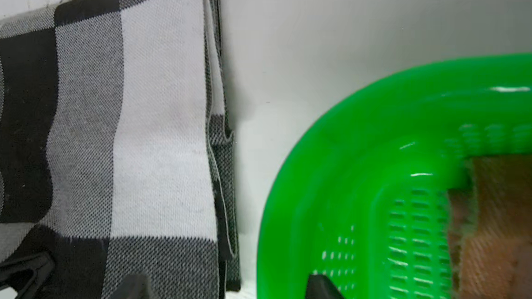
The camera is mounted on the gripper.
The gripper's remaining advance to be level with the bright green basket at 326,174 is 0.039 metres.
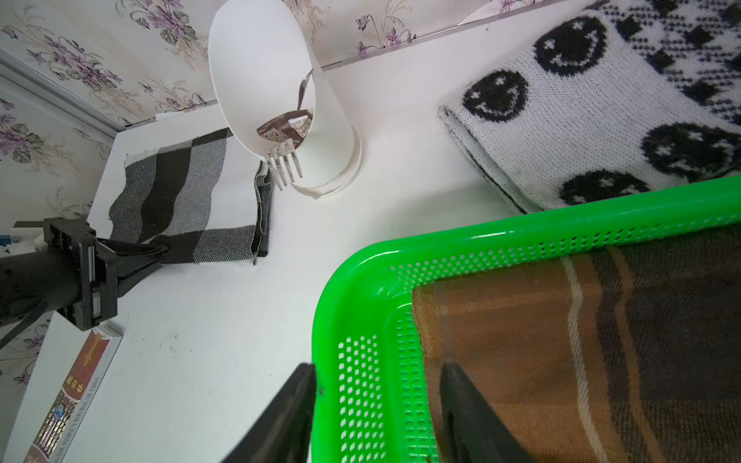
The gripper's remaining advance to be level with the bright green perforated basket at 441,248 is 0.123 metres.
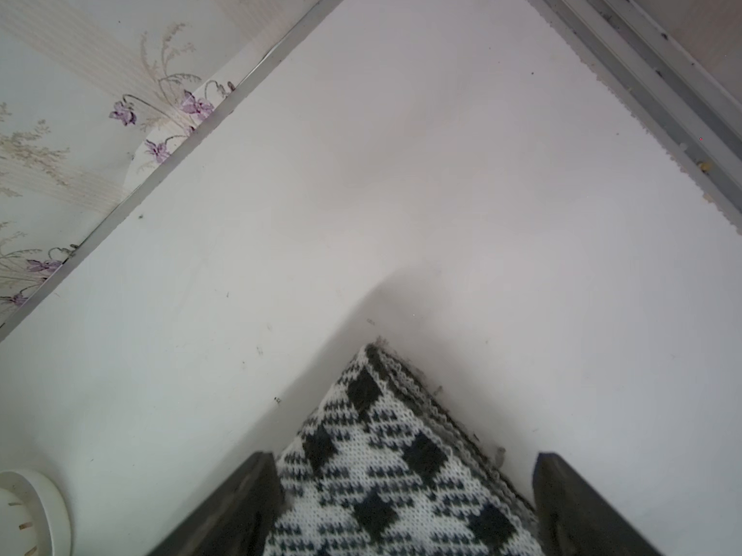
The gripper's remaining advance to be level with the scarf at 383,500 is 0.042 metres.
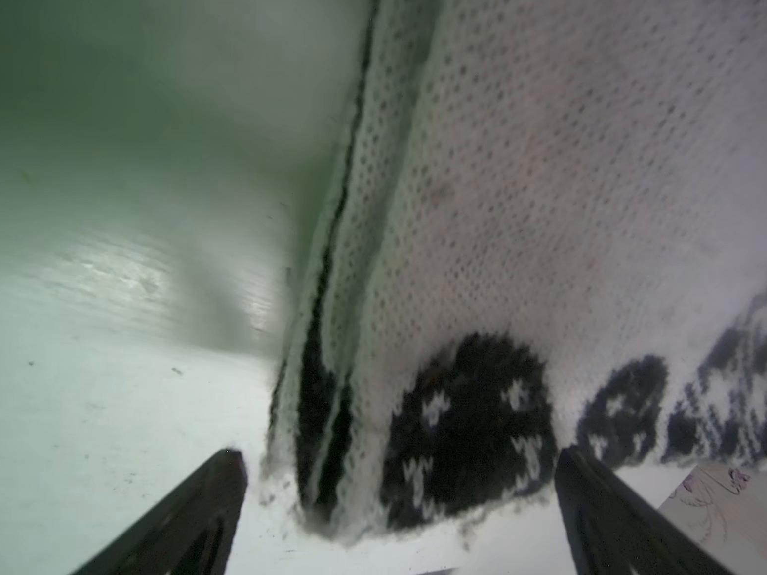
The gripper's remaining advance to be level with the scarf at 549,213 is 0.024 metres.
